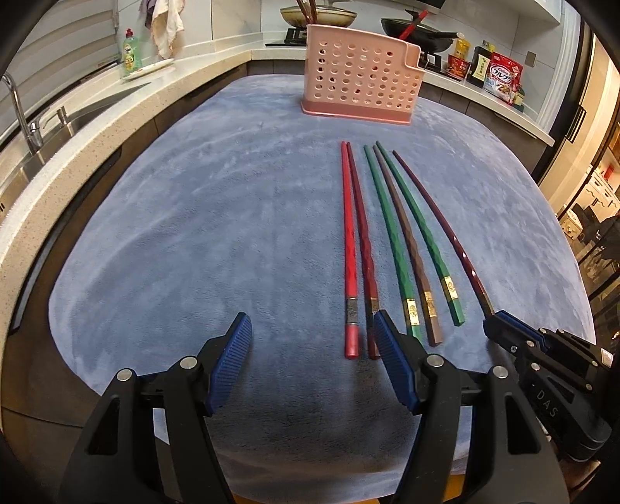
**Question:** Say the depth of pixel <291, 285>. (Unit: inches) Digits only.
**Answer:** 6.2

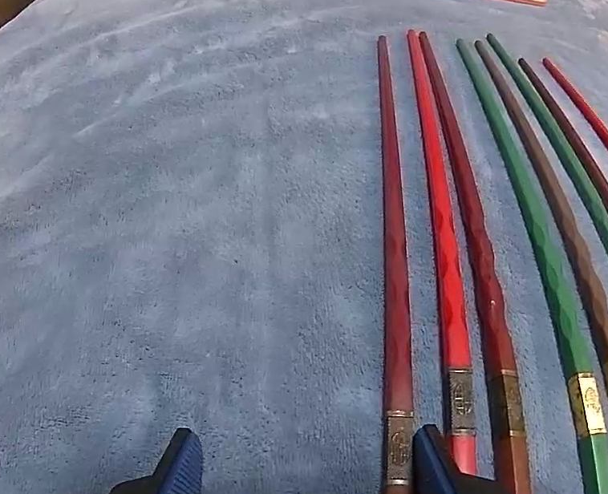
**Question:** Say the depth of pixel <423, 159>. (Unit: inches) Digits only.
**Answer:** 7.4

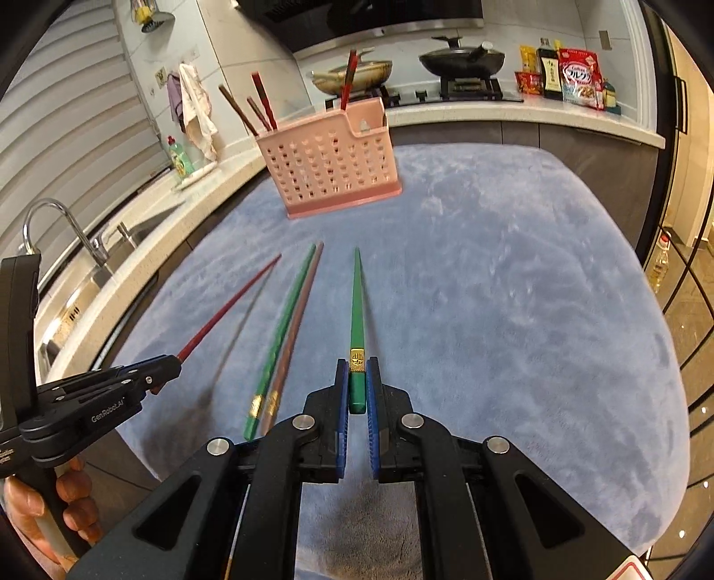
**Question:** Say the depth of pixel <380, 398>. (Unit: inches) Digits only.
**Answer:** 3.4

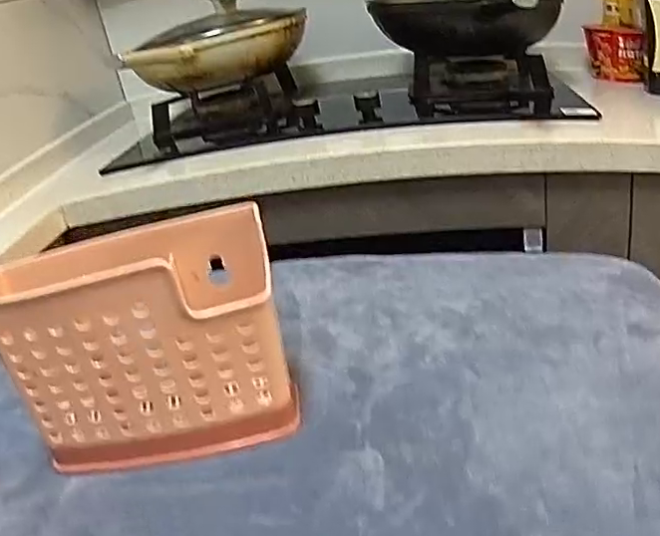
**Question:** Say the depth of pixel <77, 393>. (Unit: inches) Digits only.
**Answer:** 14.6

